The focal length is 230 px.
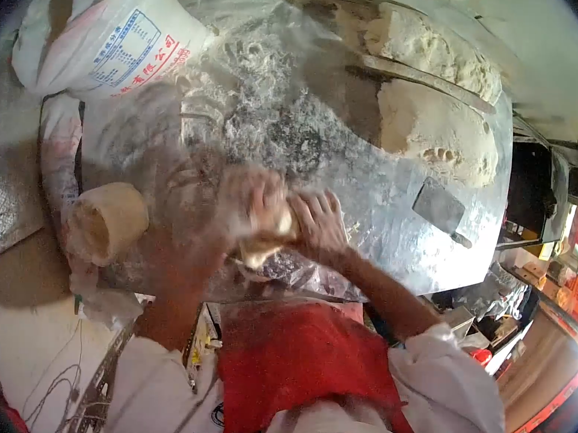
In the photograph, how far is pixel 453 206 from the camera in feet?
1.71

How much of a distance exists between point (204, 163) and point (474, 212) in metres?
0.78

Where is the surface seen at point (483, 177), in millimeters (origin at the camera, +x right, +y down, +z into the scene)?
(506, -102, 424)

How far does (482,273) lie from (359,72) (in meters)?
0.84

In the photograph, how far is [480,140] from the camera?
36.8 cm

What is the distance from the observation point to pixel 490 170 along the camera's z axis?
16.39 inches

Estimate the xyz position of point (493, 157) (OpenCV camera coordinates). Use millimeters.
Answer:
(536, -156, 400)

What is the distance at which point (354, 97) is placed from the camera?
43.6cm

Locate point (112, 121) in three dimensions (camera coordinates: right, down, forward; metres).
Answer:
(-0.418, -0.226, 0.381)

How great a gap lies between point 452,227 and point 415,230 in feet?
0.46

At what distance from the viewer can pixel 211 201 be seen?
18.20 inches

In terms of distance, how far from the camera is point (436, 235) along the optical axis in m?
0.54

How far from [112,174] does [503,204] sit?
3.914 ft

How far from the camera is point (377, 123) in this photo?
455 mm

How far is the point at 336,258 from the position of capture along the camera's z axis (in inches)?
15.72

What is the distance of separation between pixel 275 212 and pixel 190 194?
20.6cm

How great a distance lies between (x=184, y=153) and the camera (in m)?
0.43
